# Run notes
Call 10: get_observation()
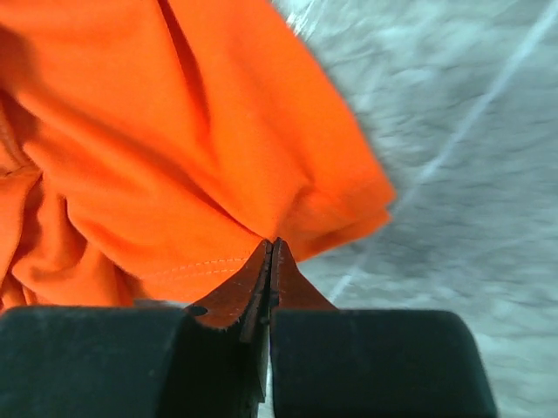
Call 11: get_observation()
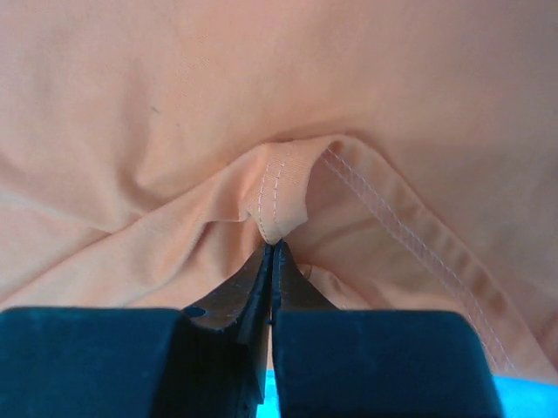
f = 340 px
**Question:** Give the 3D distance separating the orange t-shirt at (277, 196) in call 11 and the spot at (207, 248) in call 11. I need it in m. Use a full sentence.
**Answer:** From the orange t-shirt at (277, 196) in call 11 to the spot at (207, 248) in call 11 it is 0.049 m.

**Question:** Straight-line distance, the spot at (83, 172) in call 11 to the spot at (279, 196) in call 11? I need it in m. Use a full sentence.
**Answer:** Measured in 3D, the distance from the spot at (83, 172) in call 11 to the spot at (279, 196) in call 11 is 0.101 m.

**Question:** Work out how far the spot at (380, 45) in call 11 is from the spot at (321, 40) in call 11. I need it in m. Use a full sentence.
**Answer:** The distance of the spot at (380, 45) in call 11 from the spot at (321, 40) in call 11 is about 0.019 m.

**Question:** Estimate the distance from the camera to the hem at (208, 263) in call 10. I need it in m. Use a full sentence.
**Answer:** Along the camera's viewing axis, the hem at (208, 263) in call 10 is 0.172 m out.

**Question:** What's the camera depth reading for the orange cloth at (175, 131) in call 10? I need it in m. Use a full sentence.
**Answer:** Looking through the camera, the orange cloth at (175, 131) in call 10 is about 0.151 m away.

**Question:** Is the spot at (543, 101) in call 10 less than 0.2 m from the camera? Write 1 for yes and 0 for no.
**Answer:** 1

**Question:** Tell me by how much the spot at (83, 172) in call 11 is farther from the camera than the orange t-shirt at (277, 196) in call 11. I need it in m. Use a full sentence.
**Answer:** From the camera, the spot at (83, 172) in call 11 is more distant than the orange t-shirt at (277, 196) in call 11 by 0.038 m.

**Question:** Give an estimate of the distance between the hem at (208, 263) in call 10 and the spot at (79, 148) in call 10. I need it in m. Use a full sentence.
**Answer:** The direct distance between the hem at (208, 263) in call 10 and the spot at (79, 148) in call 10 works out to 0.079 m.

